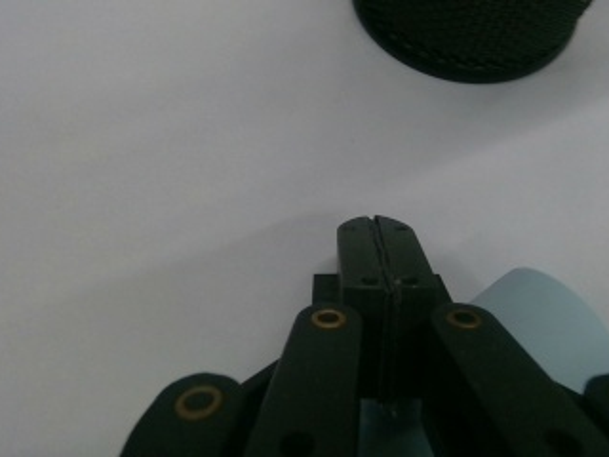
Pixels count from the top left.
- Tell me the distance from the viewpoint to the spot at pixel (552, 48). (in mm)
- 131 mm.
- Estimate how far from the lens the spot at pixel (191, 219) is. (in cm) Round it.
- 12 cm.
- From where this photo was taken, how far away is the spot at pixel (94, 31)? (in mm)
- 146 mm.
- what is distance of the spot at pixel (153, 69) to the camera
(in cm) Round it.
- 14 cm.
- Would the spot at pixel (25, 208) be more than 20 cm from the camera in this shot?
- No.
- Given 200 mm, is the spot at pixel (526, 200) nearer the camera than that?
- Yes.
